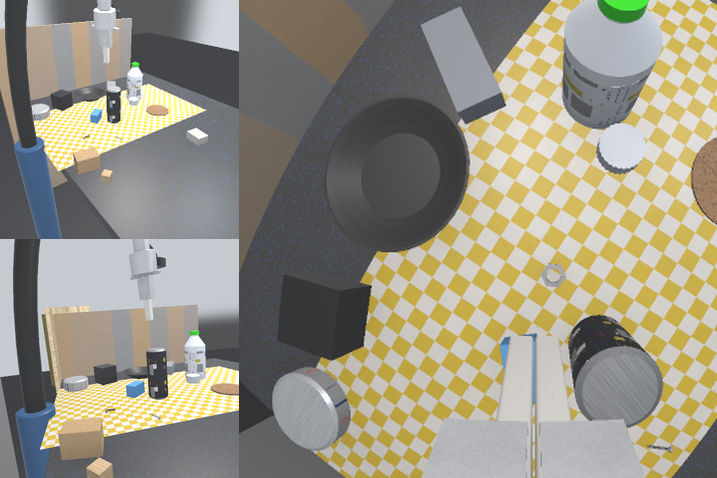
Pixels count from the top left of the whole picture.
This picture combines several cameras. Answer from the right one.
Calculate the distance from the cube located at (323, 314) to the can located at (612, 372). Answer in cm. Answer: 23.8 centimetres
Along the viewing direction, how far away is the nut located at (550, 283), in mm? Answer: 340 millimetres
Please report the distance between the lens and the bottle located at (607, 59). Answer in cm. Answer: 22.6 centimetres
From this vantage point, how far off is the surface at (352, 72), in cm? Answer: 39.9 centimetres
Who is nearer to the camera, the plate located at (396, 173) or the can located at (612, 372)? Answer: The can
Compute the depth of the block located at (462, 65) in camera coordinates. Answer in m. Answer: 0.339 metres
